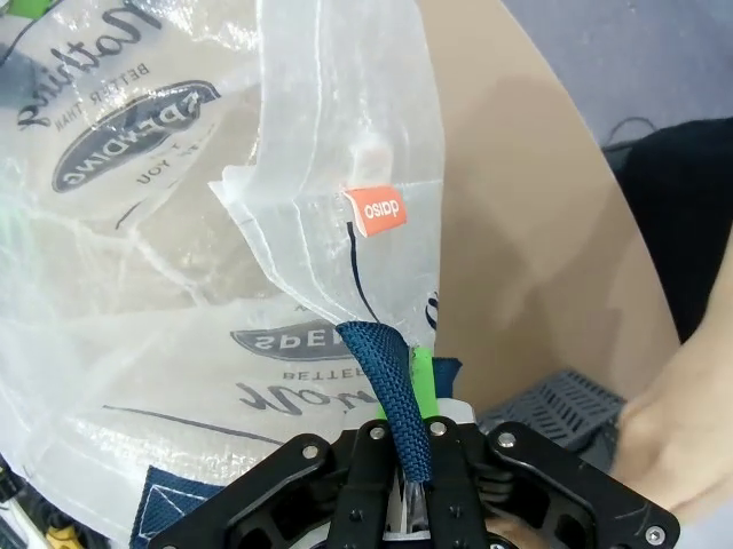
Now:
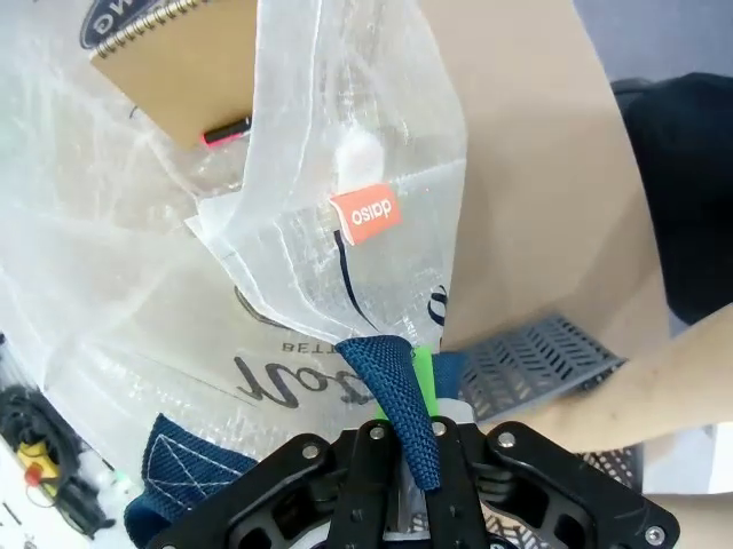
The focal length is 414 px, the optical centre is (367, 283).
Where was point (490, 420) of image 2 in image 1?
hidden
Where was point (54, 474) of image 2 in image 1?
out of view
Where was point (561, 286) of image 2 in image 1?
[569, 340]
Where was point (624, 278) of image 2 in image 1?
[631, 321]
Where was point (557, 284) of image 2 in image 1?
[564, 338]
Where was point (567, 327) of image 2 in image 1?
[577, 380]
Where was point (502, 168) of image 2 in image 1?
[495, 233]
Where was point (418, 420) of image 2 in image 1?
on the gripper
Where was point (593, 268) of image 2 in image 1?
[599, 317]
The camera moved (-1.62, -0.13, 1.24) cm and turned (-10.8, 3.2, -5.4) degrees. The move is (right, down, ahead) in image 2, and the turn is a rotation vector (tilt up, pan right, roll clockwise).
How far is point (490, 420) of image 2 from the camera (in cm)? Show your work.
Match in image 1: hidden, so can't triangulate
Depth by eye ≈ 27.1 cm
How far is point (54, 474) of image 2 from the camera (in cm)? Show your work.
Match in image 1: out of view, so can't triangulate
Depth by eye ≈ 60.2 cm
